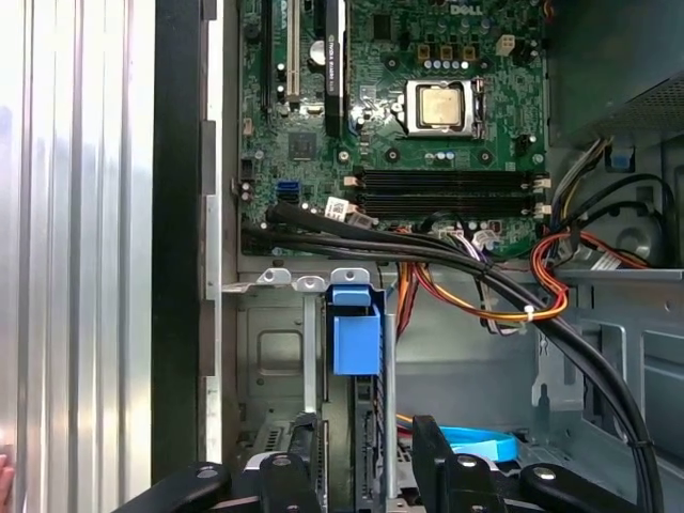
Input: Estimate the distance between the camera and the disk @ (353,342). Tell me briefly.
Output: It's about 19.0 cm away.
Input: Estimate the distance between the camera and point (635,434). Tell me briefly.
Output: It's about 21.9 cm away.
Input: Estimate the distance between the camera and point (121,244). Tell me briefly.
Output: It's about 34.1 cm away.
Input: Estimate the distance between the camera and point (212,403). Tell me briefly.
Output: It's about 17.7 cm away.
